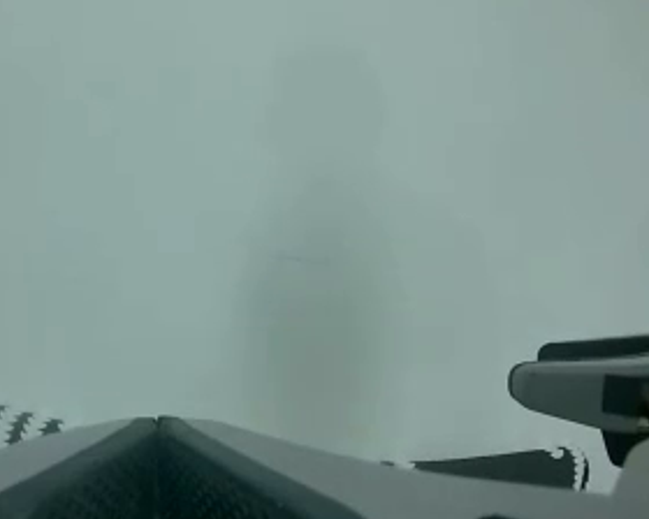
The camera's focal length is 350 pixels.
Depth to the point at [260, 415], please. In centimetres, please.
63.7 centimetres
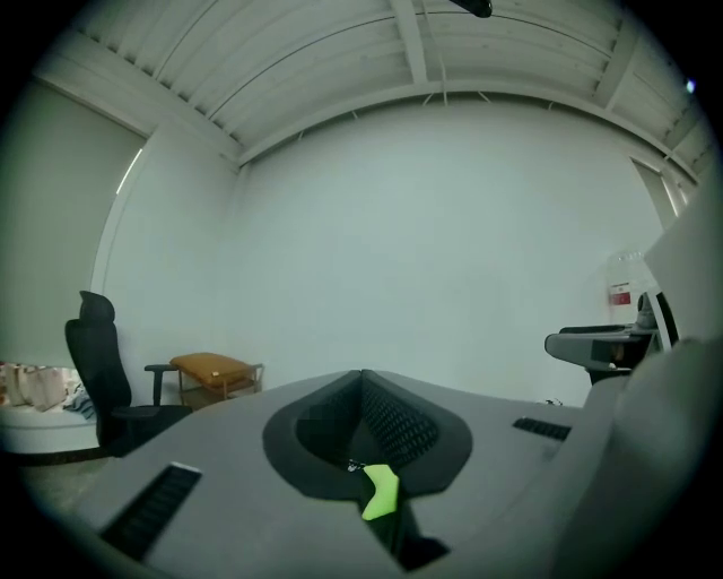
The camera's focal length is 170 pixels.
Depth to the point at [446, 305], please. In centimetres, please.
74.7 centimetres
